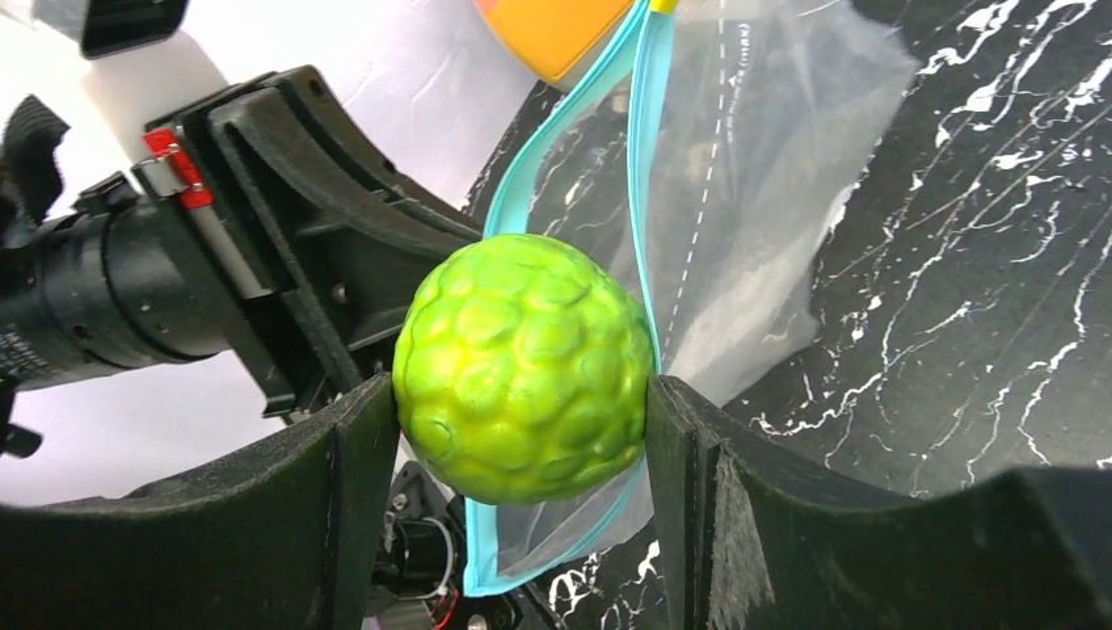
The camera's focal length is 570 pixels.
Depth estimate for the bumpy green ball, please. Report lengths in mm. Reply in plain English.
The distance between the lens and the bumpy green ball is 123 millimeters.
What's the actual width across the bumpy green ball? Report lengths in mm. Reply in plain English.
The real-world width of the bumpy green ball is close to 62 millimeters.
